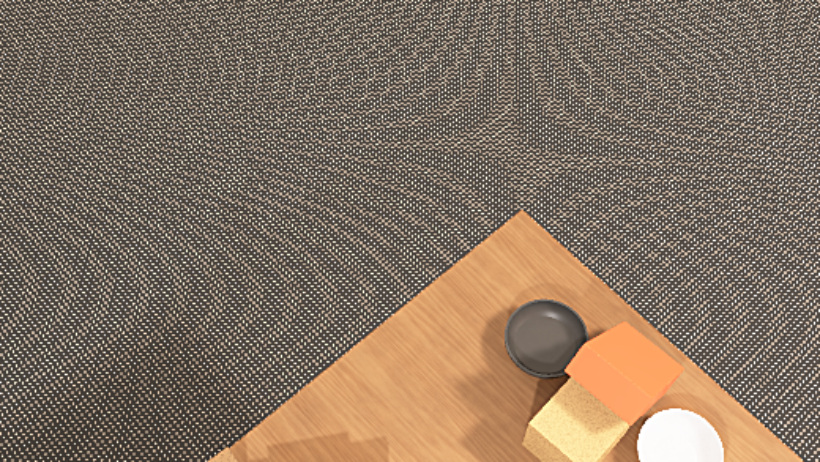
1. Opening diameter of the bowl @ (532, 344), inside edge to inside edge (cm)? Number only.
9.2
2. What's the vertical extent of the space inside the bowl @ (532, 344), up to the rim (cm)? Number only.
2.0
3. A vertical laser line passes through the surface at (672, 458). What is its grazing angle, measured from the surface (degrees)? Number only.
90
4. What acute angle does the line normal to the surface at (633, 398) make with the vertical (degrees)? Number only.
42
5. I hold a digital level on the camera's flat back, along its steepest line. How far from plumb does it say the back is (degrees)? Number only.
60
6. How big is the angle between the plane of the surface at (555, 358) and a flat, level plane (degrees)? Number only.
0
